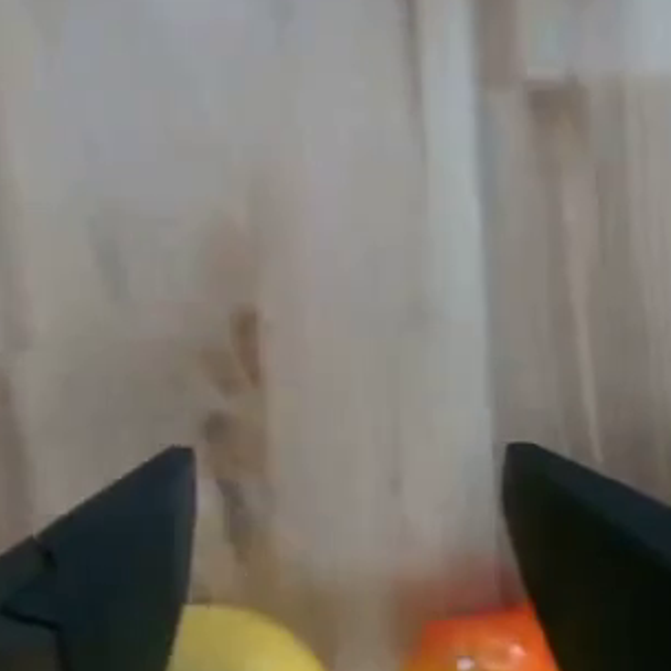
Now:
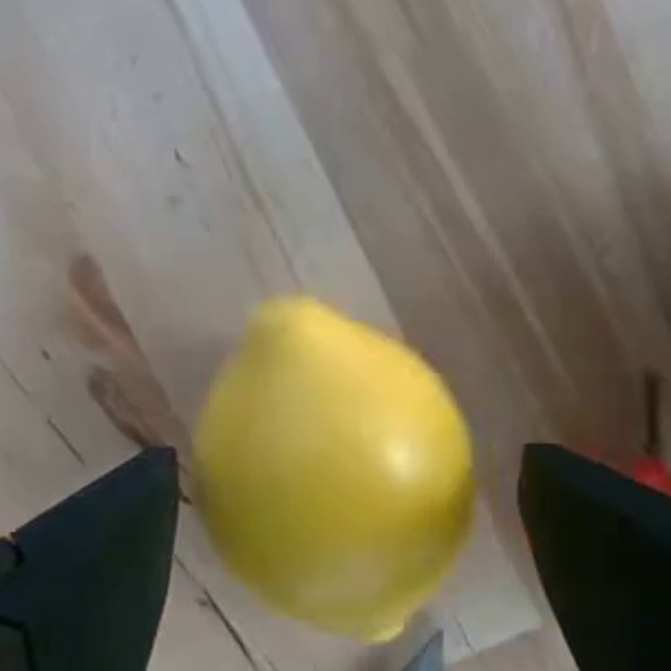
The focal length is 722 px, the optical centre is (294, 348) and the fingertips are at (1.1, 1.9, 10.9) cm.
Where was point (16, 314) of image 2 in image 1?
[166, 337]
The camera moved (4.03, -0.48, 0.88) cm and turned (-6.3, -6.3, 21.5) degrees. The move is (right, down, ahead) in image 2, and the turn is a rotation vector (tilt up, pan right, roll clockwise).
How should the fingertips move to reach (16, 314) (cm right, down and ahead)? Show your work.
In image 1: (166, 337)
Lens distortion: small
With the camera's turn undone = (166, 337) rotated by (6.3, 6.3, -21.5) degrees = (235, 292)
Parallax in x = 235 - 16 = 219 px
Pixels from centre = 235 - 294 = -59 px
Depth = (focal length * move right - pixels from centre * move ahead) / parallax = (722 * 4.03 - (-59) * 0.88) / 219 = (2909.66 - (-51.92)) / 219 = 2961.58 / 219 = 13.5 cm
Right of the camera = (x - centre x) * depth / focal length = (16 - 294) * 13.5 / 722 = -5.2 cm
Down from the camera = (y - centre y) * depth / focal length = (314 - 348) * 13.5 / 722 = -0.6 cm
From the fingertips = (right, down, depth) - fingertips = (-5.2, -0.6, 13.5) - (1.1, 1.9, 10.9) = (-6.3, -2.5, 2.6) cm
Between the fingers? no
